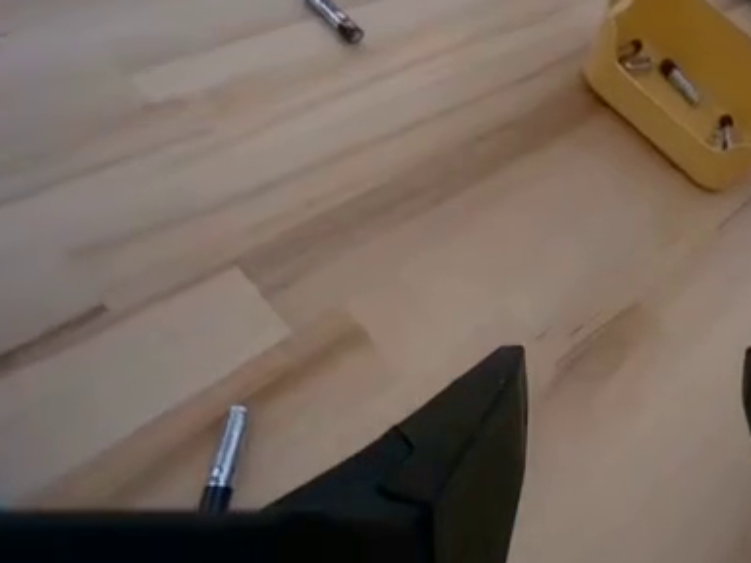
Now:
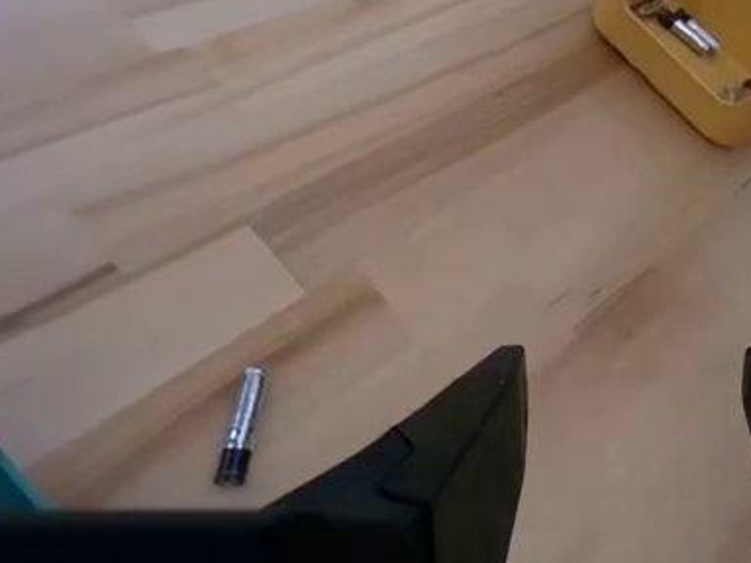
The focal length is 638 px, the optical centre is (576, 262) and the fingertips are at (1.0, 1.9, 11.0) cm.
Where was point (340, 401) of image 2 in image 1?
[324, 437]
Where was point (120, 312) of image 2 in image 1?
[109, 351]
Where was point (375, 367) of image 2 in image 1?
[359, 403]
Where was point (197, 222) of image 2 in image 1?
[187, 264]
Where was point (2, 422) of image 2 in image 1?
out of view
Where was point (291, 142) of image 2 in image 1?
[281, 186]
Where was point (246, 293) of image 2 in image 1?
[232, 332]
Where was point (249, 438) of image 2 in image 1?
[231, 476]
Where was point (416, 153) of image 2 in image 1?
[403, 195]
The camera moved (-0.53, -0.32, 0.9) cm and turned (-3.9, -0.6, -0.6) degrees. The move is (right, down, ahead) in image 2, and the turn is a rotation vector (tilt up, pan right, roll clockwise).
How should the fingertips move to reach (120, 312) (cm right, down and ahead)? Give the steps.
In image 1: (109, 351)
Lens distortion: small
With the camera's turn undone = (109, 351) rotated by (3.9, 0.6, 0.6) degrees = (122, 302)
Disparity in y = 302 - 312 = -10 px
Pixels from centre = 302 - 262 = 40 px
Depth = (focal length * move down - pixels from centre * move ahead) / disparity = (638 * (-0.32) - 40 * 0.9) / (-10) = (-204.16 - 36) / (-10) = -240.16 / (-10) = 24.0 cm
Right of the camera ~ -17.4 cm
Down from the camera ~ 1.9 cm
From the fingertips = (right, down, depth) - fingertips = (-17.4, 1.9, 24.0) - (1.0, 1.9, 11.0) = (-18.4, 0.0, 13.0) cm
Is that point where the fingertips would close? no
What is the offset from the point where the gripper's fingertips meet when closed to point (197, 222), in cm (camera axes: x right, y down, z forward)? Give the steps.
In image 1: (187, 264)
Lens distortion: small
With the camera's turn undone = (187, 264) rotated by (3.9, 0.6, 0.6) degrees = (195, 217)
Disparity in y = 217 - 222 = -5 px, too small to triangulate
Depth ~ 27.2 cm
Right of the camera ~ -16.4 cm
Down from the camera ~ -1.7 cm
From the fingertips = (right, down, depth) - fingertips = (-16.4, -1.7, 27.2) - (1.0, 1.9, 11.0) = (-17.4, -3.6, 16.2) cm
Is that point where the fingertips would close? no
